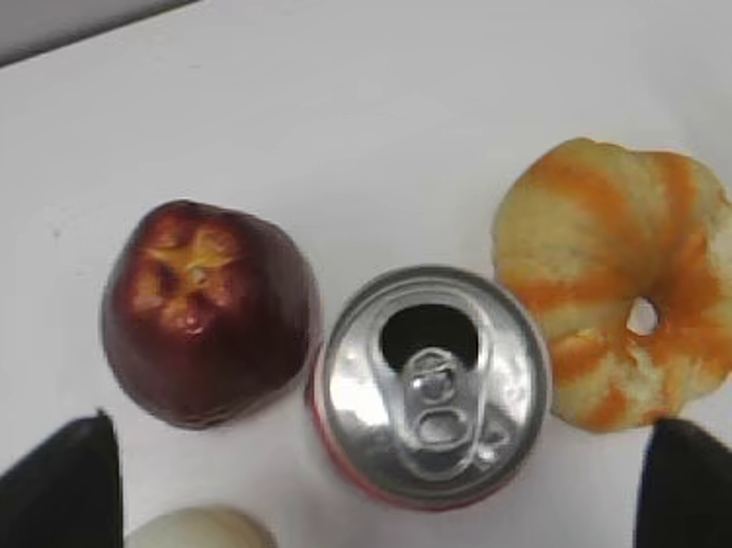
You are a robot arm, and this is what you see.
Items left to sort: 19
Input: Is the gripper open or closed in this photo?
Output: Open
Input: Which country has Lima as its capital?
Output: Peru
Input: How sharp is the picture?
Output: Somewhat soft and grainy
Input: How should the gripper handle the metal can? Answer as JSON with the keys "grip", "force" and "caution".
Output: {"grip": "around the sides", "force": "gentle", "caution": "keep it upright in case there is liquid inside"}
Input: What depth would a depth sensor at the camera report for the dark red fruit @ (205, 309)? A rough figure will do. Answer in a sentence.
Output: The camera is 11 inches from the dark red fruit @ (205, 309).
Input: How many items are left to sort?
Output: 19 items
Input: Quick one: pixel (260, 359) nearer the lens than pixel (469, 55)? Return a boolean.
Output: true
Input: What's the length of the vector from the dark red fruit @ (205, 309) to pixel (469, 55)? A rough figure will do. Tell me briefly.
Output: Straight line: 7 inches.
